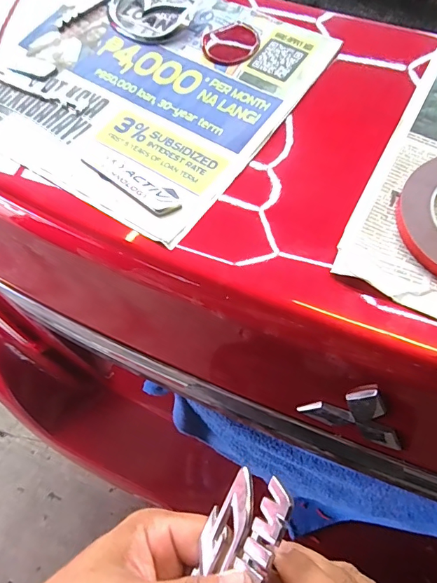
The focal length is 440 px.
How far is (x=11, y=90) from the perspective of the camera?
45.7 centimetres

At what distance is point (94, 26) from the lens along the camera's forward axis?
0.492 meters

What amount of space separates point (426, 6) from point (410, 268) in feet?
1.030

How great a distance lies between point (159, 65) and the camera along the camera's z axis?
0.454 metres

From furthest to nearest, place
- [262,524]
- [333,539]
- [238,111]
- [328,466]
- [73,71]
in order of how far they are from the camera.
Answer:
[333,539], [328,466], [73,71], [238,111], [262,524]

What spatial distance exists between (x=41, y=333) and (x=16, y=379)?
10.93 inches

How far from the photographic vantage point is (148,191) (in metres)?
0.373

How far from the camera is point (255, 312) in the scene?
332mm

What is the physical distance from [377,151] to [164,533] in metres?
0.334

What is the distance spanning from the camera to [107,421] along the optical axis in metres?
0.746

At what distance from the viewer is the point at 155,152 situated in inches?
15.75

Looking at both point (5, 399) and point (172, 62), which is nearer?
point (172, 62)

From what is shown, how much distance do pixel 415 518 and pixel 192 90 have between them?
0.557 metres

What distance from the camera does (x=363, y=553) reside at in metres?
0.652

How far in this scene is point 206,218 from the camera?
0.361 meters

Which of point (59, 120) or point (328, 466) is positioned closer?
point (59, 120)

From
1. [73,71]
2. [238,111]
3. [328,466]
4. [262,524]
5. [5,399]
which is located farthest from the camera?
[5,399]

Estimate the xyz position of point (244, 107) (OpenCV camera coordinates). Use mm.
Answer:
(25, -175, 419)

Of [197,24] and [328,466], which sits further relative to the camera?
[328,466]

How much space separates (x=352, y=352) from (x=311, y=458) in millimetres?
286

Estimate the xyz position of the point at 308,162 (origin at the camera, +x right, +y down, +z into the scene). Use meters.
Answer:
(0.078, -0.111, 0.382)

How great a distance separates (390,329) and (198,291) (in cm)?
14.2

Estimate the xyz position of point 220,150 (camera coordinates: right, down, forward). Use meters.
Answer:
(0.002, -0.127, 0.396)
